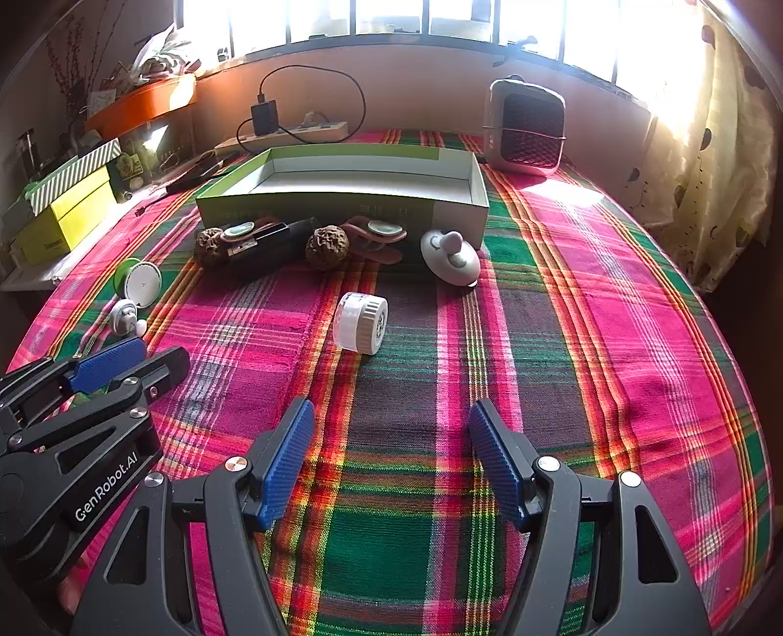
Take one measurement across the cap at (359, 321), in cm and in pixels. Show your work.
Real span: about 2.6 cm
Opposite edges: (352, 351), (367, 294)
Apparent span = sqrt((367 - 352)^2 + (351 - 294)^2) = 59 px
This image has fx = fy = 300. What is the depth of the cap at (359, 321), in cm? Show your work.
Depth = focal length * real span / apparent span = 300 * 2.6 / 59 = 13.2 cm
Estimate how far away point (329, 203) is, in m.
0.198
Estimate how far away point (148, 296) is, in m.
0.168
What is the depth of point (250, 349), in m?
0.147
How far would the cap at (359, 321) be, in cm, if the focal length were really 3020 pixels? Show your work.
Depth = focal length * real span / apparent span = 3020 * 2.6 / 59 = 133.1 cm
